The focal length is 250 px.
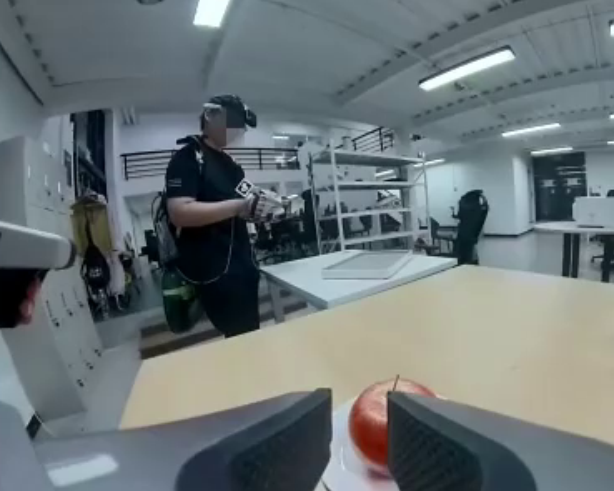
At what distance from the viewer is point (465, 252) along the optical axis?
1913 millimetres

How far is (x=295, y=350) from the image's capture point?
432 mm

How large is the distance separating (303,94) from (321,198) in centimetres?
157.3

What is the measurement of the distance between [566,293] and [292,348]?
2.047ft

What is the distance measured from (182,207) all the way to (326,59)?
2687 millimetres

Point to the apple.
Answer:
(383, 423)

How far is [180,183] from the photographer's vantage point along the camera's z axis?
1087 mm

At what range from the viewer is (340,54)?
101.09 inches

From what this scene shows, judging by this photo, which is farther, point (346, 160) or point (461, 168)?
point (461, 168)

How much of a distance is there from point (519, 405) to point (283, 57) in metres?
3.397

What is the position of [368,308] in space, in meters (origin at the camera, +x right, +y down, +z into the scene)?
(0.143, 0.149, 0.566)

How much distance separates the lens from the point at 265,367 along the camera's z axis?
39.2 centimetres

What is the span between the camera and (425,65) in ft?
8.829

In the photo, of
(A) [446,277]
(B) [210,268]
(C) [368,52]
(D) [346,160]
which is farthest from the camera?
(D) [346,160]

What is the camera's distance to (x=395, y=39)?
2224 millimetres

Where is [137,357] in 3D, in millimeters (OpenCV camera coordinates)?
(-1677, 1015, 2153)

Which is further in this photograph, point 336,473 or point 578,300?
point 578,300

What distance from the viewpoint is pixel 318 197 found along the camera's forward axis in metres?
3.766
